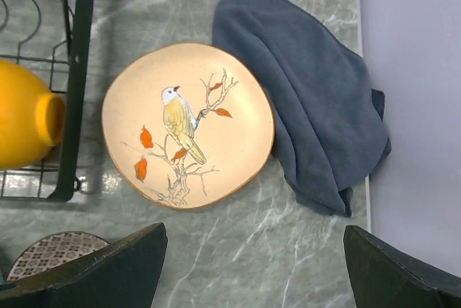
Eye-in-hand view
Query: Would a gripper nudging the brown patterned small bowl at (58, 248) straight to the image's closest side edge push it right or left?
Result: left
Query: Would cropping away the right half of this picture keep the part of the brown patterned small bowl at (58, 248) in view?
Result: yes
